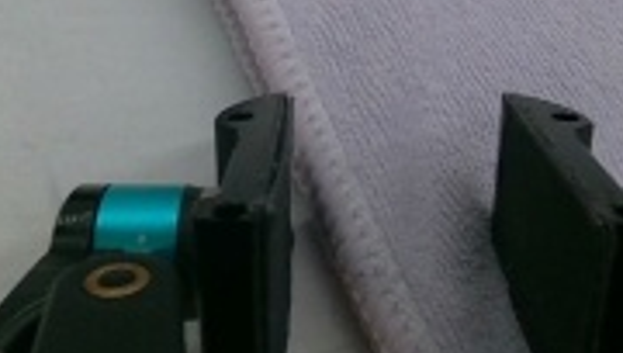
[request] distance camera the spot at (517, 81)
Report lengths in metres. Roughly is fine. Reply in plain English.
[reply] The spot at (517, 81) lies at roughly 0.11m from the camera.
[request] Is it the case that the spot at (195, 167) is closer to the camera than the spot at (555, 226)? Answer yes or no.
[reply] No.
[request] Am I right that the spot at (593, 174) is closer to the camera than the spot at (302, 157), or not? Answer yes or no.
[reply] Yes.
